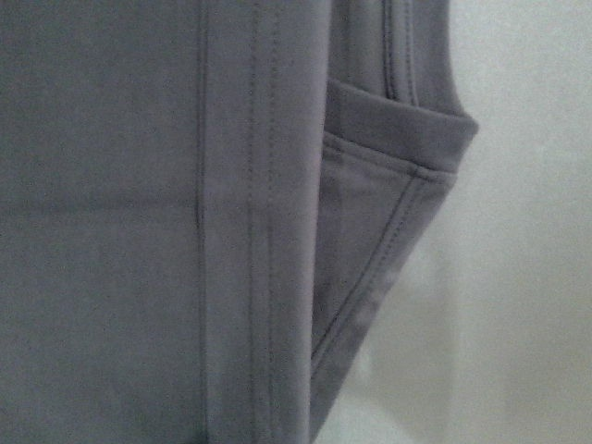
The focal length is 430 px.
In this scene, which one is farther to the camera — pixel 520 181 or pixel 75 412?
pixel 520 181

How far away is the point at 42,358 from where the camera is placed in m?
0.129

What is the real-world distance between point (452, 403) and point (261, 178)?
0.354 ft

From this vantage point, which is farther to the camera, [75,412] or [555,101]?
[555,101]

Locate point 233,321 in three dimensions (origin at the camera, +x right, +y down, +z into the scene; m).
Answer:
(-0.020, 0.032, 0.135)

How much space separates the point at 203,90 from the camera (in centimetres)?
12.9

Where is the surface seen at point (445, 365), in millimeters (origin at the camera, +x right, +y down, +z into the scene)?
(54, 52, 155)

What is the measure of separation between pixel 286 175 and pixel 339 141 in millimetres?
21

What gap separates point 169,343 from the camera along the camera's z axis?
0.442ft

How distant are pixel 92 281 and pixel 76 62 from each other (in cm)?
6.5

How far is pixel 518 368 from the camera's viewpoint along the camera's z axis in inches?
6.29

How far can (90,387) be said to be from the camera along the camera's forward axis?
0.433 ft

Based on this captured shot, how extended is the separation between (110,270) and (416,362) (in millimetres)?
108

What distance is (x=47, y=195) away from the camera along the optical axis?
0.125m

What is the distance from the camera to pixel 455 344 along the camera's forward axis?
15.4 cm

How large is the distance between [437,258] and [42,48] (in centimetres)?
14.0

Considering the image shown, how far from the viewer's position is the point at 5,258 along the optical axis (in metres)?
0.125

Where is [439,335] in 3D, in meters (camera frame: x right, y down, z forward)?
(0.051, 0.041, 0.153)

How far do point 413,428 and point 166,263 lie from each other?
105mm

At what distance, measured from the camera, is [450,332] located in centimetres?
15.4

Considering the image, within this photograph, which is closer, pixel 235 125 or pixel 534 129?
pixel 235 125
